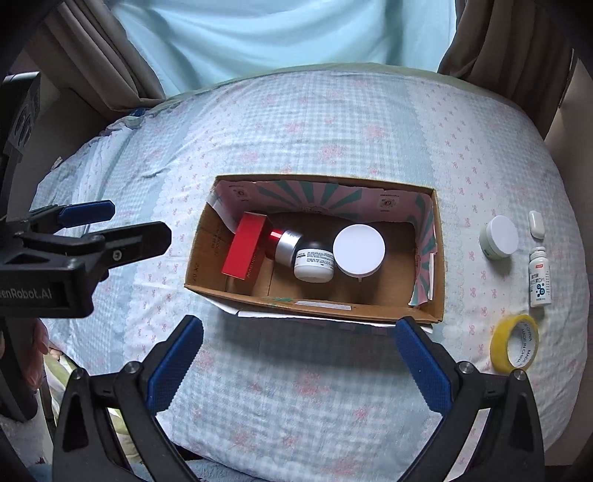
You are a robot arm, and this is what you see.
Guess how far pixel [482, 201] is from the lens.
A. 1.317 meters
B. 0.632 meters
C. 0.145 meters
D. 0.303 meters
D
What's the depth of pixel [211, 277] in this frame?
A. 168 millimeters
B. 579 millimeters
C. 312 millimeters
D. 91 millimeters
C
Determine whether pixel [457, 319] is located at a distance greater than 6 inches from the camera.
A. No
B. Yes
B
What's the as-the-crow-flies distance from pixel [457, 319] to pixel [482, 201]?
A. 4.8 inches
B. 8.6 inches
B
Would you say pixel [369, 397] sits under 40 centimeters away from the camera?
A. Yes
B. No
A
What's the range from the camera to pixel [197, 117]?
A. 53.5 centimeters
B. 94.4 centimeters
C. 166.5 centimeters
A
